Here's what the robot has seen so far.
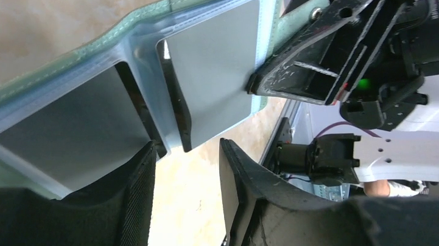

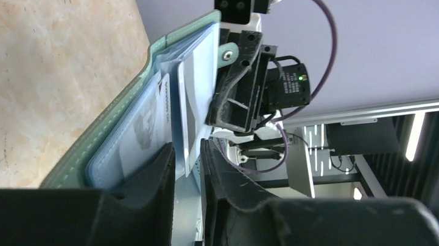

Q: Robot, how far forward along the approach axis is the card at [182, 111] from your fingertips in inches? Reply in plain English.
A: 0.6 inches or so.
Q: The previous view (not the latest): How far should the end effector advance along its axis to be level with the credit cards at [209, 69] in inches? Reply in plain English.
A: 0.7 inches ahead.
